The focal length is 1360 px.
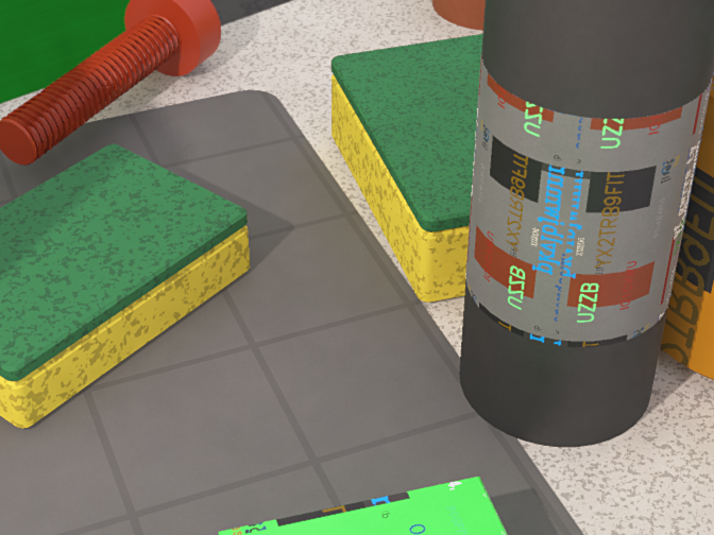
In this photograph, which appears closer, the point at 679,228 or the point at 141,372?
the point at 679,228

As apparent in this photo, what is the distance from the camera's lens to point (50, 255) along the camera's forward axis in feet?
1.423

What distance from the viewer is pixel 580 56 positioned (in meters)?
0.324

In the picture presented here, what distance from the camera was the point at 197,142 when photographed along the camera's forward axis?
0.533 meters

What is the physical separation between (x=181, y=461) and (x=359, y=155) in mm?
148

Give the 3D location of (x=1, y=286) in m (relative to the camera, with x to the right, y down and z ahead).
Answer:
(-0.111, 0.006, 0.421)

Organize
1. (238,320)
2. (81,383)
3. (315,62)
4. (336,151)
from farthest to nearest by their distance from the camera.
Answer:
1. (315,62)
2. (336,151)
3. (238,320)
4. (81,383)

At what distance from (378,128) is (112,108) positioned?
5.30 inches

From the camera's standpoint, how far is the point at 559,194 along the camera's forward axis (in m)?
0.349

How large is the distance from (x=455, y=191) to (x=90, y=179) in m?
0.126

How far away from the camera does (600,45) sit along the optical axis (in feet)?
1.053

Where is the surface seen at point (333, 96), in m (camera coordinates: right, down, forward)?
(-0.009, -0.066, 0.519)

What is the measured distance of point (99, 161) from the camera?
0.475 metres

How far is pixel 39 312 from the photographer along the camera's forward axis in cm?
41.2

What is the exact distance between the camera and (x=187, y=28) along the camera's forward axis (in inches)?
21.75

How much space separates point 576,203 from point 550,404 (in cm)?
7.2
